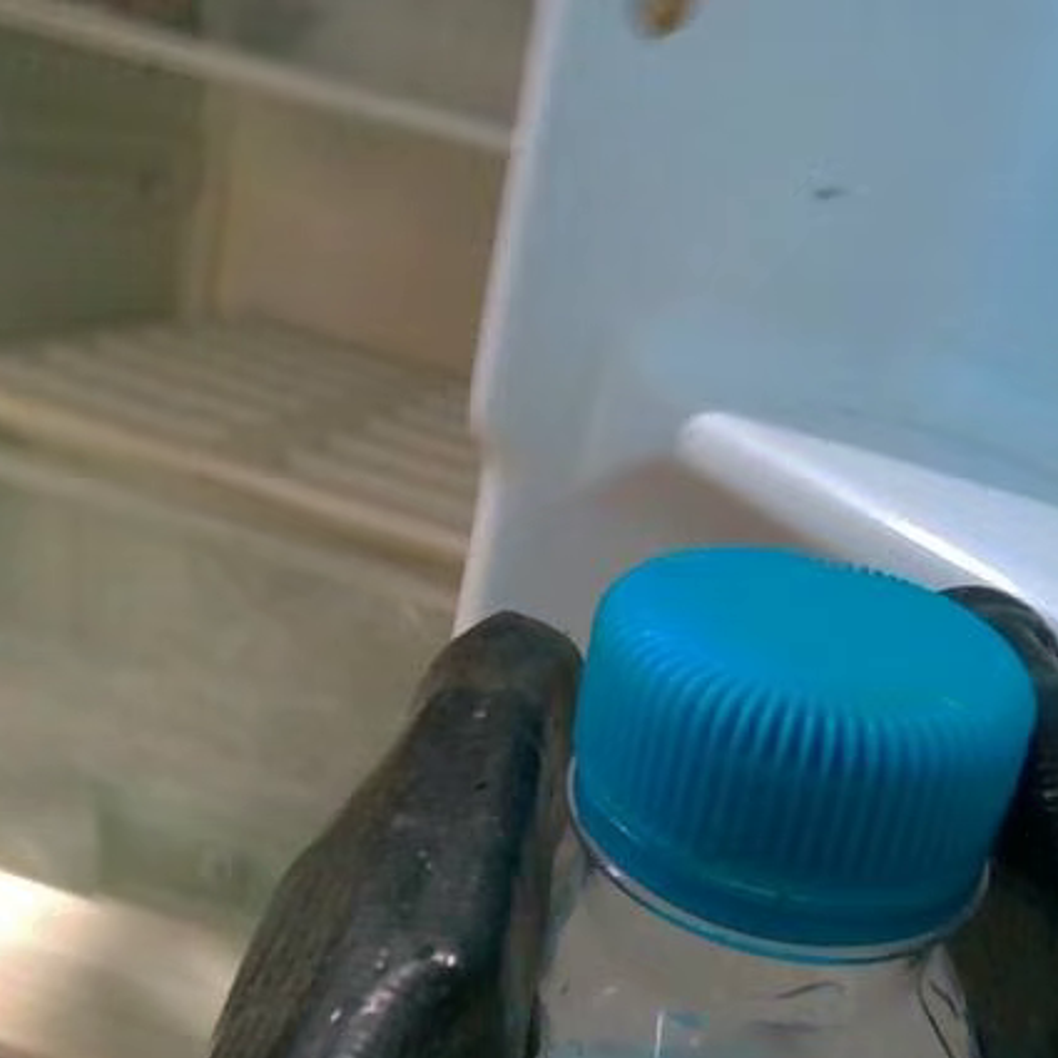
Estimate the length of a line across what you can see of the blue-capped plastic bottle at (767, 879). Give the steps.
True size ≈ 2.7 cm
Edge pixels: (574, 867), (978, 893)
Size in pixels = √((978 - 574)² + (893 - 867)²) = 405 px
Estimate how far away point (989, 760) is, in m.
0.06
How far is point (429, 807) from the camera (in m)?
0.06
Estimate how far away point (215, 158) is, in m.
0.58
